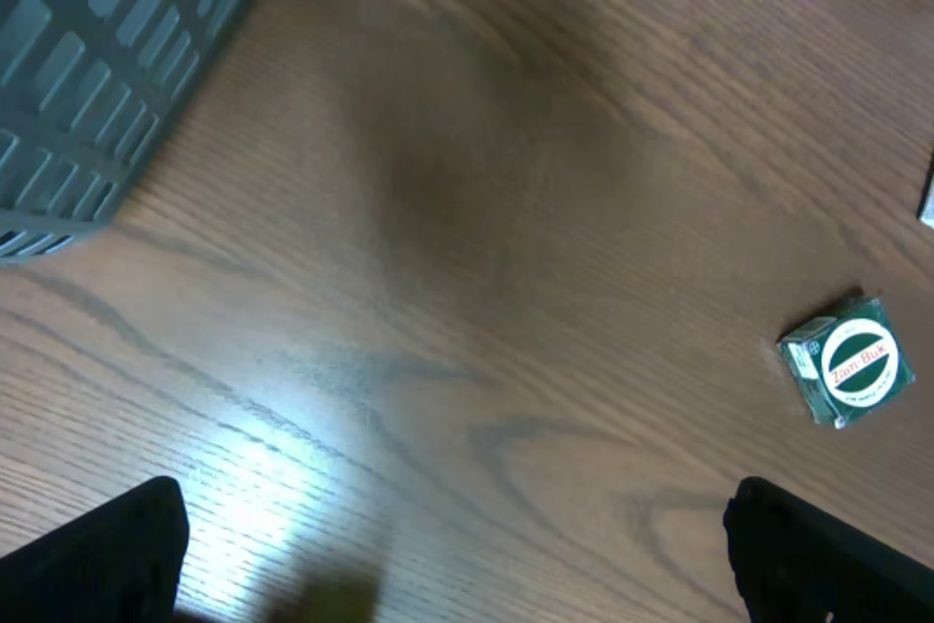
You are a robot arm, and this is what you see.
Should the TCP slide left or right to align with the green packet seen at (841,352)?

right

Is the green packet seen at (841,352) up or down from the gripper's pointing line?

down

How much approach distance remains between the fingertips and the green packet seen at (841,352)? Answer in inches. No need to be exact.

~9 in

